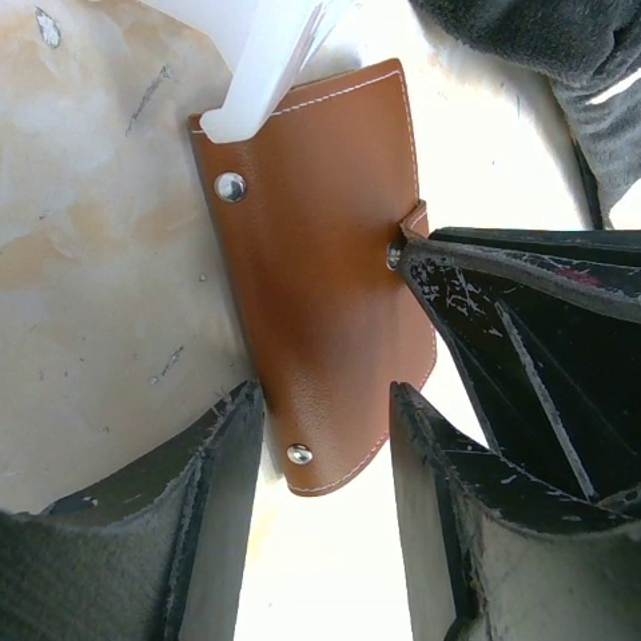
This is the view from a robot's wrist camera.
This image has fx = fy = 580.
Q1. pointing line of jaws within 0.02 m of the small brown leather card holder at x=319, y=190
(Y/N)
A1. N

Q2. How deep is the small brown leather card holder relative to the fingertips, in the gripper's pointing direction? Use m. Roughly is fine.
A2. roughly 0.03 m

